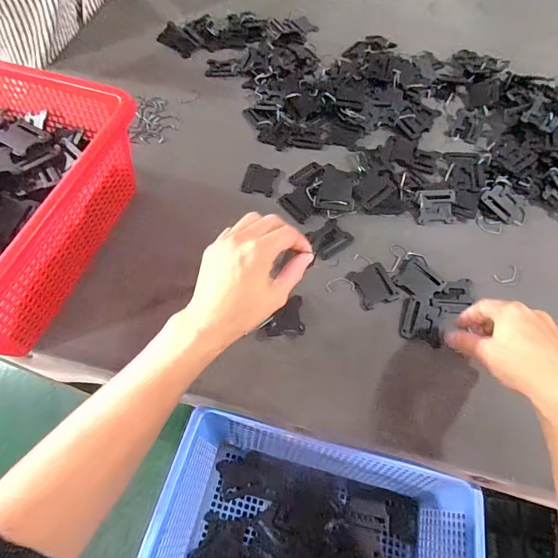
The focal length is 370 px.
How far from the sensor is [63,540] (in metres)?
0.250

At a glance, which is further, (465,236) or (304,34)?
(304,34)

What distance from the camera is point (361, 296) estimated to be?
427 mm

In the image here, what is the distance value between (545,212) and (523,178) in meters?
0.053

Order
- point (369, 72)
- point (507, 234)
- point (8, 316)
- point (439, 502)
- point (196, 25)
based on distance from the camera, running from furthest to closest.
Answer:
point (196, 25) > point (369, 72) > point (507, 234) > point (439, 502) > point (8, 316)

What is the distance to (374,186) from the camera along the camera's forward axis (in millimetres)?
486

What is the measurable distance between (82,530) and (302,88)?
600mm

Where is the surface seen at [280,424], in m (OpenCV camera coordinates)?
(0.002, 0.148, 0.375)

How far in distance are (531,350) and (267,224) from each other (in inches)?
9.02

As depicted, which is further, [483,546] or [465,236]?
[465,236]

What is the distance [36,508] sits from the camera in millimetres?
235

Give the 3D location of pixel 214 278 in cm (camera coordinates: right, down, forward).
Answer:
(-5.1, -0.1, 29.6)

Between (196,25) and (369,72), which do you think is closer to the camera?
(369,72)

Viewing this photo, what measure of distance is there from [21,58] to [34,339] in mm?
558

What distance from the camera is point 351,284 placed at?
43.5 centimetres

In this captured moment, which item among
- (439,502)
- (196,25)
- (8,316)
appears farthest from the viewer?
(196,25)

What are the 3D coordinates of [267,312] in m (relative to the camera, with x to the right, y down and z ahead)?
(-0.010, 0.028, 0.301)

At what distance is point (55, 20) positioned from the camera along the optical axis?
0.629 meters

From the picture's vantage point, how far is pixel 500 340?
0.305m

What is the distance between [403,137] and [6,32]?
0.683 metres

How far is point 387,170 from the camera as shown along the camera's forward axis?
51.3cm

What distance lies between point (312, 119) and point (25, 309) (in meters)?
0.458

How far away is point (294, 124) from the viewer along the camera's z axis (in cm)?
56.1
